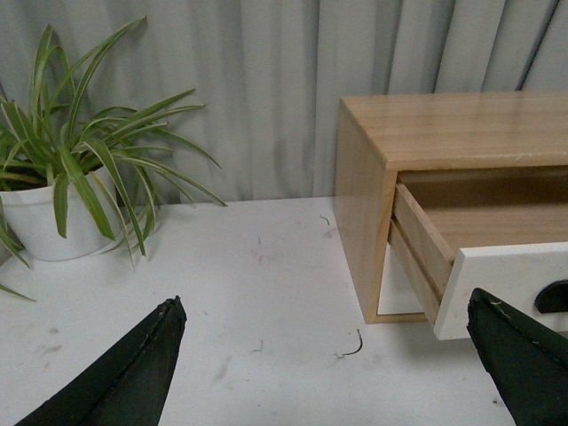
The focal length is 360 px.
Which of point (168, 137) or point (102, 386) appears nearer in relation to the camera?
point (102, 386)

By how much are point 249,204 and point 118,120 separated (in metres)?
0.263

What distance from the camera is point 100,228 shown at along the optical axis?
0.466 m

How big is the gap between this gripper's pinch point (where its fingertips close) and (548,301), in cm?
21.7

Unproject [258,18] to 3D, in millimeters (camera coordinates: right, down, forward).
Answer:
(-37, -288, 508)

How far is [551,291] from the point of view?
23.0cm

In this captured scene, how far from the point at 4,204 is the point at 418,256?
512 millimetres

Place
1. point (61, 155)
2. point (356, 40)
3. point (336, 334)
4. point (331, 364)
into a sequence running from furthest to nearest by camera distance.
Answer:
point (356, 40), point (61, 155), point (336, 334), point (331, 364)

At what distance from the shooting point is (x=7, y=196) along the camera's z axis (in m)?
0.454

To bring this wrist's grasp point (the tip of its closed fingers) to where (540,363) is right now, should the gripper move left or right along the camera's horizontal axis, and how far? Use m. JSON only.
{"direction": "right", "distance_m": 0.046}

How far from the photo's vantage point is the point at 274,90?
572 millimetres

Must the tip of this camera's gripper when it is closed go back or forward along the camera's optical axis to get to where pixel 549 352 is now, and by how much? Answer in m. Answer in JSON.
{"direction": "back", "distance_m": 0.029}

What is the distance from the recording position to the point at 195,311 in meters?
0.444

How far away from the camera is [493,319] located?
8.9cm

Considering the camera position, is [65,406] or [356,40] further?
[356,40]

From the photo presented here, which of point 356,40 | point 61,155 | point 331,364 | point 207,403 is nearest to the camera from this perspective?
point 207,403

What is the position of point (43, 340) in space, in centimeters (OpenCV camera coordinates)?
(-28.2, 14.3, 40.9)

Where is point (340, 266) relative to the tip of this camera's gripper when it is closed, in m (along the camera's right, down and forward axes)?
(0.072, 0.049, 0.411)

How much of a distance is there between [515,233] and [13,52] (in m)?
0.698

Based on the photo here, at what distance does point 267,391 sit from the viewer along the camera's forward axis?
349 mm

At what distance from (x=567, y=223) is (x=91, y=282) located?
0.581 meters

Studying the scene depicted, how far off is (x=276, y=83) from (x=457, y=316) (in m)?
0.451

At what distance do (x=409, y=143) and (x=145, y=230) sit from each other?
0.438 meters

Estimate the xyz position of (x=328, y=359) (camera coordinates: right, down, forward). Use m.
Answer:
(0.048, 0.152, 0.378)

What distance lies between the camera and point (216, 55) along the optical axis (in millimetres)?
549

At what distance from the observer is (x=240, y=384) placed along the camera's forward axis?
0.356m

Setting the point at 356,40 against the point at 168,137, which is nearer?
the point at 356,40
